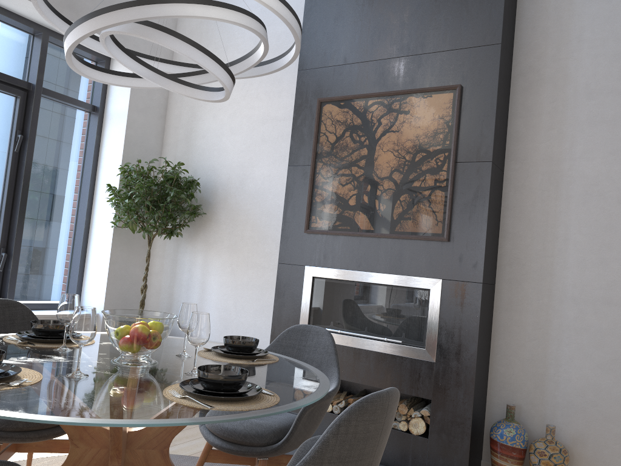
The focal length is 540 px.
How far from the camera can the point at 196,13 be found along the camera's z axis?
1.75 meters

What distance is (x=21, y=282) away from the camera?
4.62 metres

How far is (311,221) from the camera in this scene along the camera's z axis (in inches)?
152

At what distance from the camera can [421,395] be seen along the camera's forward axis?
3.32m

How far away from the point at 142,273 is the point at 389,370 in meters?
2.75

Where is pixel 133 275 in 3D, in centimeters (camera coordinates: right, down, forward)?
(-166, 40, 505)

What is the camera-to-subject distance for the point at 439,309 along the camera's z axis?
331 cm

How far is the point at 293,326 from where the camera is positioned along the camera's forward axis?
288 centimetres

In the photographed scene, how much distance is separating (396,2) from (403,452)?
2.97 metres

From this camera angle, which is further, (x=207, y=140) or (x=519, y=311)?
(x=207, y=140)

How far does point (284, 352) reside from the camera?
2836 mm

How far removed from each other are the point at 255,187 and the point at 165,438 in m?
2.83

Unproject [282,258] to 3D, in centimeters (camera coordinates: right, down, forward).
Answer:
(-20, 19, 398)

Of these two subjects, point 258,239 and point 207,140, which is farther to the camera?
point 207,140

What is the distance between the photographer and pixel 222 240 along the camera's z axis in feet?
15.5

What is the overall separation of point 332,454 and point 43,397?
798 mm

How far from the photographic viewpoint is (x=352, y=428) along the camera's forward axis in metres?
1.31

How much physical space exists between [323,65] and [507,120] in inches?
53.9

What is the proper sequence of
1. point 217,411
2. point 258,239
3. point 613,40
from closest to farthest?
point 217,411, point 613,40, point 258,239

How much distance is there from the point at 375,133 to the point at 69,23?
2.05m

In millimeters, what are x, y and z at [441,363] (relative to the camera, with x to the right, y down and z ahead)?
(796, 792, 3276)

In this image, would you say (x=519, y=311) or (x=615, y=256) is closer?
(x=615, y=256)

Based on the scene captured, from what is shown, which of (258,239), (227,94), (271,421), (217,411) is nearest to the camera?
(217,411)
